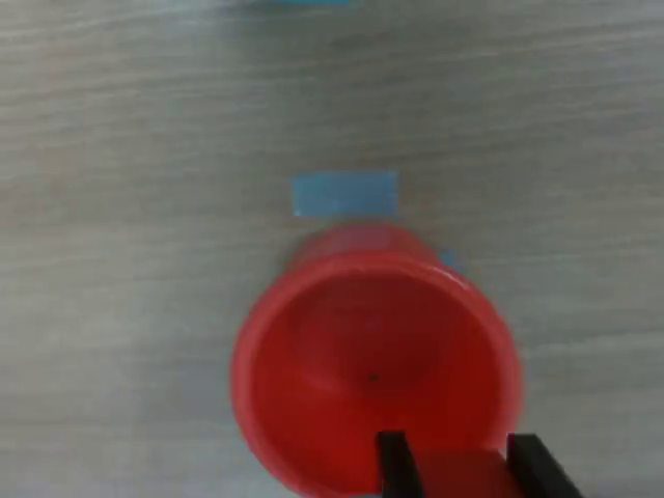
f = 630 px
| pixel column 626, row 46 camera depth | 24.8 cm |
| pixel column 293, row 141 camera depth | 26.0 cm |
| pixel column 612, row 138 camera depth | 25.8 cm |
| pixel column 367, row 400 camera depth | 27.4 cm |
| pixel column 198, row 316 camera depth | 28.2 cm |
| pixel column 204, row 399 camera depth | 29.4 cm |
